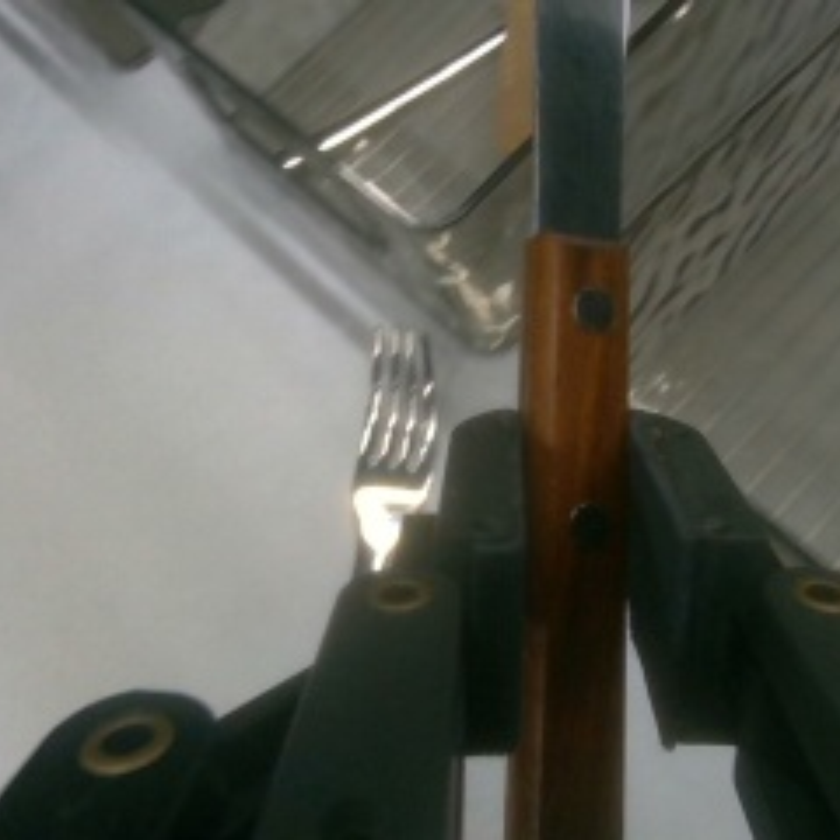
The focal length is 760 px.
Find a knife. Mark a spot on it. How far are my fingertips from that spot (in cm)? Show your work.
Where the fingertips would meet: at (563, 464), depth ~ 11.2 cm
Knife: at (575, 330), depth ~ 8.1 cm
Ahead = object depth - fingertip depth = 8.1 - 11.2 = -3.1 cm
Right of the fingertips ~ -0.1 cm
Down from the fingertips ~ -1.6 cm
Total distance = sqrt(ahead**2 + right**2 + down**2) = sqrt((-3.1)**2 + (-0.1)**2 + (-1.6)**2) = 3.5 cm
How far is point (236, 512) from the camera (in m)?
0.239
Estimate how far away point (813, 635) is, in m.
0.062
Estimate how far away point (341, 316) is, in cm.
25.6
